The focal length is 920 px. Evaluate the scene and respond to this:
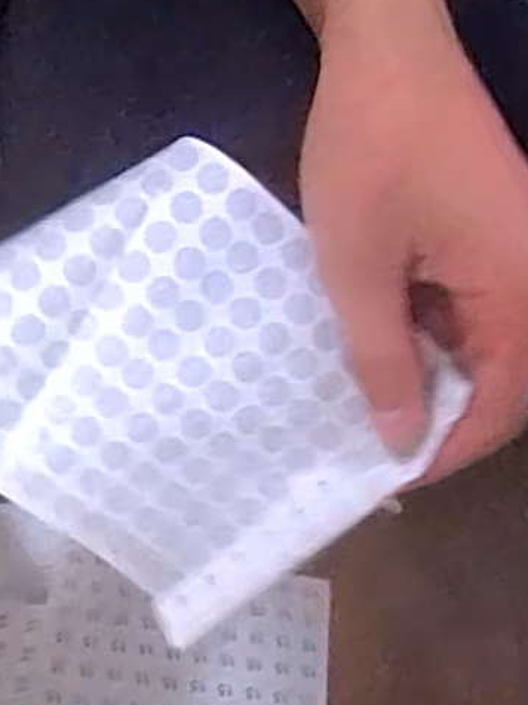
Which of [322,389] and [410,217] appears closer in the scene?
[410,217]

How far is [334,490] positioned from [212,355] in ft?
0.185

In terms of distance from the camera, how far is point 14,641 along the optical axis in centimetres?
37.4

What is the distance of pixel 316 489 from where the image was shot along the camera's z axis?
0.290m

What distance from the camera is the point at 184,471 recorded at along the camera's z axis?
0.956 ft

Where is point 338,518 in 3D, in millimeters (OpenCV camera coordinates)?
(23, 51, 281)

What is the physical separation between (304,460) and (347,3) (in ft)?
0.451

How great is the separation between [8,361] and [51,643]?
160 millimetres

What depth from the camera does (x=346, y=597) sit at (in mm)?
421

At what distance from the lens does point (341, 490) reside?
0.285m

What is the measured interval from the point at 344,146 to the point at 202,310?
0.209 ft

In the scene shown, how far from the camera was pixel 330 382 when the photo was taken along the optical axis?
0.945 ft

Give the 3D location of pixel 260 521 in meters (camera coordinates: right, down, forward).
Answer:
(-0.001, 0.055, 0.296)

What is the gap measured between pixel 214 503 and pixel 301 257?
0.275 feet

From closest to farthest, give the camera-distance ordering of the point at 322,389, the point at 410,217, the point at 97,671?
1. the point at 410,217
2. the point at 322,389
3. the point at 97,671

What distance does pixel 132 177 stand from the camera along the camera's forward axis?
0.284 m

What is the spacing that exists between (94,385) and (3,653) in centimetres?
15.7

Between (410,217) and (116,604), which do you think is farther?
(116,604)

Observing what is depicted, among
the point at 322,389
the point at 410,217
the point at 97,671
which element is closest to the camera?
the point at 410,217

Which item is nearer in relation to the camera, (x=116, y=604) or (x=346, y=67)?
(x=346, y=67)

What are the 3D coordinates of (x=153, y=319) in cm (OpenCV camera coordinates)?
(-3.4, -1.0, 27.9)

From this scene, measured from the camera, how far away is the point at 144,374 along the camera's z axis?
0.280 m

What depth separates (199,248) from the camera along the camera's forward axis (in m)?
0.281
